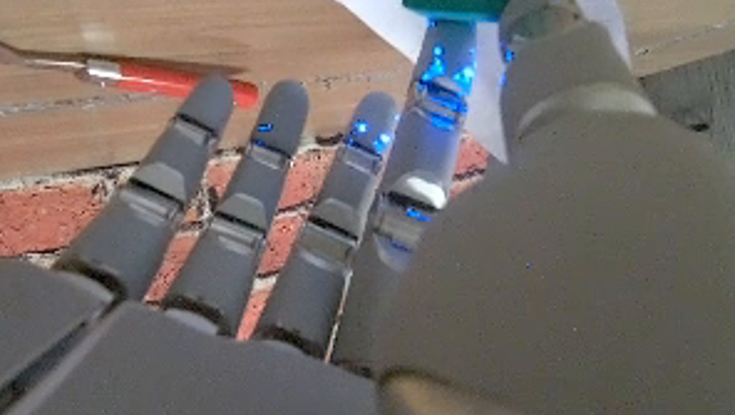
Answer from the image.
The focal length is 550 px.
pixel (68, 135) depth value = 359 millimeters
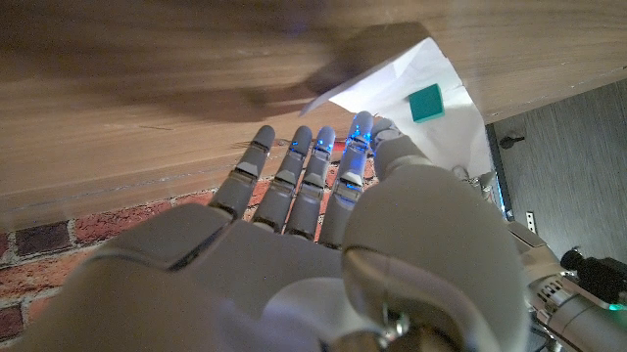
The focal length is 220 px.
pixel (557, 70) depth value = 262 millimeters
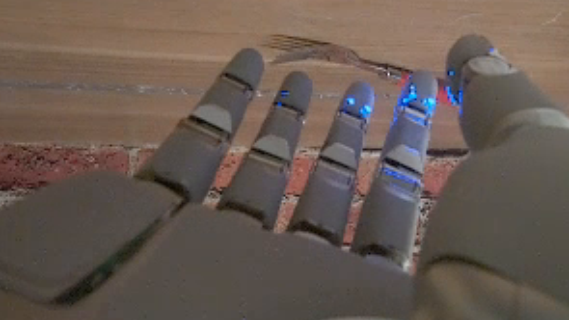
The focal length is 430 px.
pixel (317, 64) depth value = 335 millimeters
